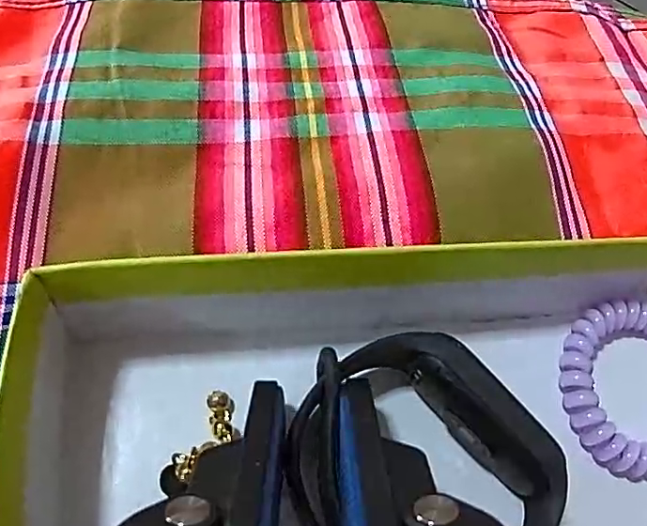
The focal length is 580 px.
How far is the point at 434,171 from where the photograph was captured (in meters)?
0.166

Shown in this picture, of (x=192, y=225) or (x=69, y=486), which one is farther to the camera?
(x=192, y=225)

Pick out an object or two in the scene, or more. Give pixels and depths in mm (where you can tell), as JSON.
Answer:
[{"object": "gold trinket", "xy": [221, 434]}, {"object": "black band", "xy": [465, 409]}, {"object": "plaid cloth", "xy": [298, 128], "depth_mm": 169}]

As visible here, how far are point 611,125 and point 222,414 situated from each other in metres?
0.165

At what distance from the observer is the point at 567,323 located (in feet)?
0.483

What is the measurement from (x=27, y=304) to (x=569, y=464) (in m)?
0.129

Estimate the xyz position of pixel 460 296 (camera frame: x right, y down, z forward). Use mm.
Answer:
(32, 8, 133)

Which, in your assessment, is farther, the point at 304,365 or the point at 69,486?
the point at 304,365

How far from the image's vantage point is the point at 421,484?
88 mm

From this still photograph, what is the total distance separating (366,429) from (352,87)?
4.58 inches

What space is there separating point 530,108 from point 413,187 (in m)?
0.059

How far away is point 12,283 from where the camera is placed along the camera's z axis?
0.135 metres

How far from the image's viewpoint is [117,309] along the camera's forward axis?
118 millimetres

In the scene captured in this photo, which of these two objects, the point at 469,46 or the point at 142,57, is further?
the point at 469,46

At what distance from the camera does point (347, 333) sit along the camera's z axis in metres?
0.137

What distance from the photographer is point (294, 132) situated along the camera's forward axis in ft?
0.552

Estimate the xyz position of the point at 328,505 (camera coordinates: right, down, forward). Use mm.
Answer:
(1, 48, 107)

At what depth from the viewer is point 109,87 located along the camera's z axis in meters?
0.165
